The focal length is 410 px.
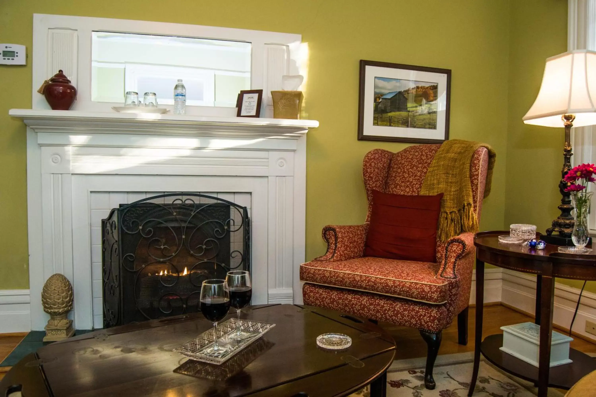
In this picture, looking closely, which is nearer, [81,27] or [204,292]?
[204,292]

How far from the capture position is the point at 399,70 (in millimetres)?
2891

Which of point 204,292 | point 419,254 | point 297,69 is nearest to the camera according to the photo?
point 204,292

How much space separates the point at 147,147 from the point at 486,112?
2.45 meters

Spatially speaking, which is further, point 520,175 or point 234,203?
point 520,175

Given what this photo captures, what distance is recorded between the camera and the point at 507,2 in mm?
3102

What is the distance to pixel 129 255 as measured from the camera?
2381 millimetres

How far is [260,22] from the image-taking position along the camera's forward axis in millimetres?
2664

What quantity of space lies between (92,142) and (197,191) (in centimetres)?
67

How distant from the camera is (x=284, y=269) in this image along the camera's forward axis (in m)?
2.69

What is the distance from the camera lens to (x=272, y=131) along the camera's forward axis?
101 inches

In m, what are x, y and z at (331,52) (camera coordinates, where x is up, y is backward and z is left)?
(1.00, -2.78, -0.23)

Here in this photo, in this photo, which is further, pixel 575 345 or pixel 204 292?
pixel 575 345

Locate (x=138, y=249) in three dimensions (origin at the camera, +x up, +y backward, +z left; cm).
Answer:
(-30, -241, 94)

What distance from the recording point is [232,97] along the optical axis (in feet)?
8.81

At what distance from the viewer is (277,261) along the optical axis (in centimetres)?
268

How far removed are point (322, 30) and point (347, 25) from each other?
182 mm

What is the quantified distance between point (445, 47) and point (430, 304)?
2.03 m

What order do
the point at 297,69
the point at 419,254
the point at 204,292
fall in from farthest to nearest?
the point at 297,69 → the point at 419,254 → the point at 204,292

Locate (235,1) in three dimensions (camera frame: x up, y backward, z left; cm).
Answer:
(127, -262, 40)

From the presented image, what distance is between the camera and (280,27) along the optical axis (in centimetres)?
270

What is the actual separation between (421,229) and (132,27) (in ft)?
6.91

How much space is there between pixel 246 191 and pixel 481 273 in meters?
1.46
